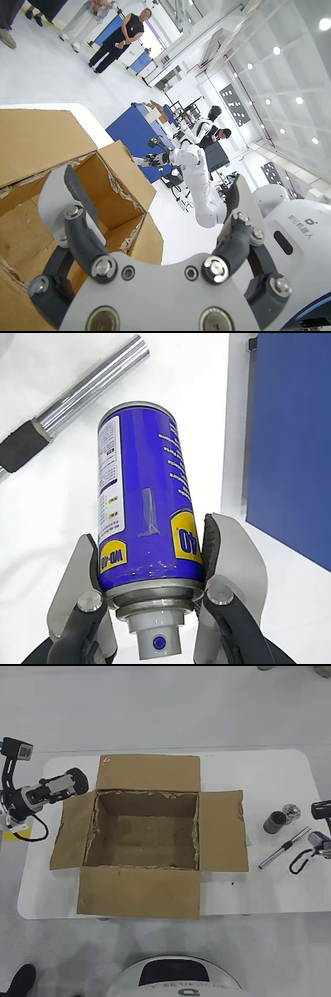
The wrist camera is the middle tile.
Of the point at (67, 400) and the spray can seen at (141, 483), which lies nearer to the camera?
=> spray can seen at (141, 483)
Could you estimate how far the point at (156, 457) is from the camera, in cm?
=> 12.2
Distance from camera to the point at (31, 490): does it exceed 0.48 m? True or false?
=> False
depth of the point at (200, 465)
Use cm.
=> 23.7
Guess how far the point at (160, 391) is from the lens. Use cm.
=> 21.5
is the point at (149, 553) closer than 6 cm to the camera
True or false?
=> False
